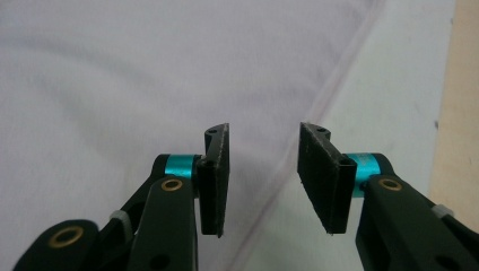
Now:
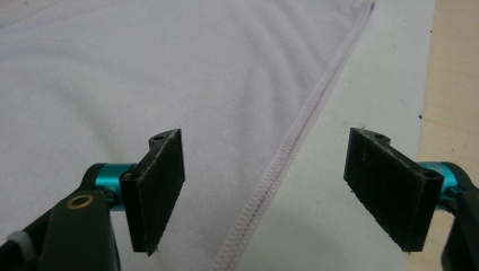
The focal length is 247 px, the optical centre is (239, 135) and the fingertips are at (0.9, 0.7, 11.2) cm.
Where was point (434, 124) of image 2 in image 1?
[451, 131]
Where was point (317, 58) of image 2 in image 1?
[328, 50]
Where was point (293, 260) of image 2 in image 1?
out of view
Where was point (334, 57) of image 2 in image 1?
[348, 47]
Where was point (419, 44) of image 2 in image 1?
[438, 36]
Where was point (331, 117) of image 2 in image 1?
[336, 125]
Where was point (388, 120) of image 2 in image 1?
[399, 126]
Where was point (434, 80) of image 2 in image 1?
[452, 78]
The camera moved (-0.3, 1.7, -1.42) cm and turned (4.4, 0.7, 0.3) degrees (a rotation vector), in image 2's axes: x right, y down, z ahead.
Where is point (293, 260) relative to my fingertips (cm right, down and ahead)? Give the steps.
Match in image 1: out of view, so can't triangulate
Depth by eye ≈ 11.8 cm
Right of the camera = (x - centre x) × depth / focal length = (293 - 239) × 11.8 / 247 = 2.6 cm
Down from the camera = (y - centre y) × depth / focal length = (260 - 135) × 11.8 / 247 = 6.0 cm
Offset = (right, down, depth) - fingertips = (2.6, 6.0, 11.8) - (0.9, 0.7, 11.2) = (1.7, 5.3, 0.6) cm
Is that point where the fingertips would close? no
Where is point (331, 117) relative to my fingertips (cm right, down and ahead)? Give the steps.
Match in image 1: (336, 125)
Lens distortion: small
Without the rotation = (336, 125) rotated by (-4.4, -0.7, -0.3) degrees = (333, 143)
Shift in y = 143 - 117 = 26 px
Pixels from centre = 143 - 135 = 8 px
Depth = (focal length × move down - pixels from centre × move ahead) / shift = (247 × 1.7 - 8 × (-1.42)) / 26 = (419.9 - (-11.36)) / 26 = 431.26 / 26 = 16.6 cm
Right of the camera = (x - centre x) × depth / focal length = (331 - 239) × 16.6 / 247 = 6.2 cm
Down from the camera = (y - centre y) × depth / focal length = (117 - 135) × 16.6 / 247 = -1.2 cm
Offset = (right, down, depth) - fingertips = (6.2, -1.2, 16.6) - (0.9, 0.7, 11.2) = (5.3, -1.9, 5.4) cm
Is that point where the fingertips would close? no
